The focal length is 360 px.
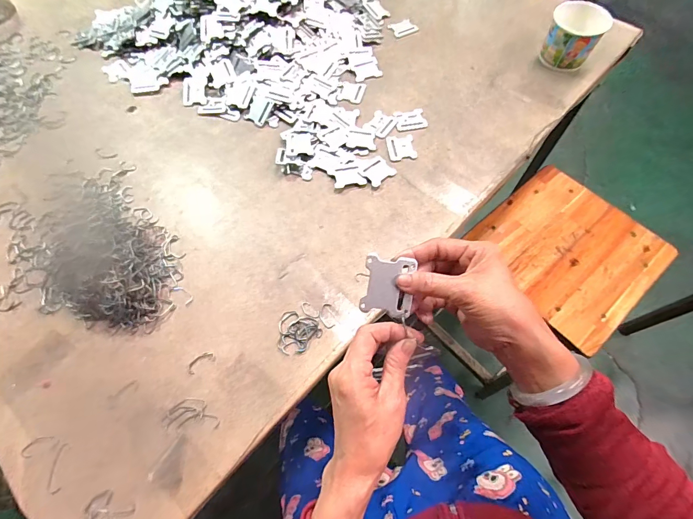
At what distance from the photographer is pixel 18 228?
547 millimetres

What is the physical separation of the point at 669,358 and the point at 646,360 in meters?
0.074

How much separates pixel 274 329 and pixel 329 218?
184mm

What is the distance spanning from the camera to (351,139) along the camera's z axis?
0.596 meters

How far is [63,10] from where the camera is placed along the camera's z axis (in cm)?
79.1

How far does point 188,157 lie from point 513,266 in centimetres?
60.9

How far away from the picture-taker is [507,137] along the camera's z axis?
1.924 feet

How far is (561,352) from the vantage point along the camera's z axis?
276 millimetres

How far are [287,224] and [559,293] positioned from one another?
0.497 metres

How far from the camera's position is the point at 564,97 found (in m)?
0.619

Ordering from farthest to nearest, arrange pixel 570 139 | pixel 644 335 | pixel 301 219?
pixel 570 139 → pixel 644 335 → pixel 301 219

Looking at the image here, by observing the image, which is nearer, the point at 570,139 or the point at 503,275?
the point at 503,275

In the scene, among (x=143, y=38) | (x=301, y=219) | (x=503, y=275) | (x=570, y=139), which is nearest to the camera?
(x=503, y=275)

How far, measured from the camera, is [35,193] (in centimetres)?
58.9

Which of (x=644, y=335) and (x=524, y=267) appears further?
(x=644, y=335)

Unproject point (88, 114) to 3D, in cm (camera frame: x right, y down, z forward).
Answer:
(-47.6, -26.7, 66.3)

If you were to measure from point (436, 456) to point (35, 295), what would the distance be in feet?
2.069

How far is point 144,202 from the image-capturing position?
0.566 m

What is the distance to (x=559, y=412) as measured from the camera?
27.3 centimetres

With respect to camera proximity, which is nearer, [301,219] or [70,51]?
[301,219]

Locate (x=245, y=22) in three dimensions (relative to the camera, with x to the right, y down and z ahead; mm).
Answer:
(-186, -435, 660)

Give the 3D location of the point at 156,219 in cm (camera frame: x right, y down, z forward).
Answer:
(-29.0, -6.0, 54.9)

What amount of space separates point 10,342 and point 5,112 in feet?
1.525
